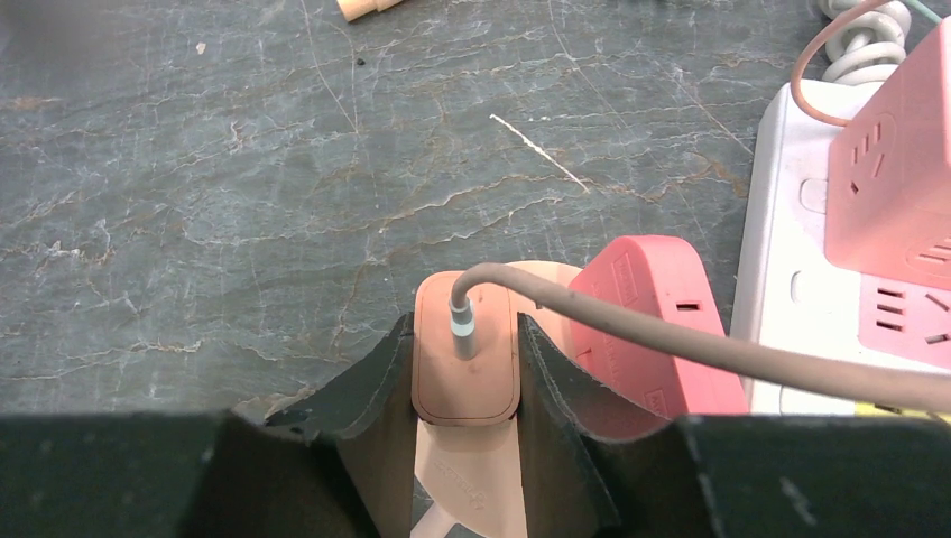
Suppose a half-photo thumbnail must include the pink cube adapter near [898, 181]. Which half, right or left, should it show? Right
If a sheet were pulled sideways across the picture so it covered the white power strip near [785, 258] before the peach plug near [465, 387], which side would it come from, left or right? Right
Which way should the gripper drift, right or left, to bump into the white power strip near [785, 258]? Right
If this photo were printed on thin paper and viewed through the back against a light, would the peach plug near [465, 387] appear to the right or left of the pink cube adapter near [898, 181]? Right
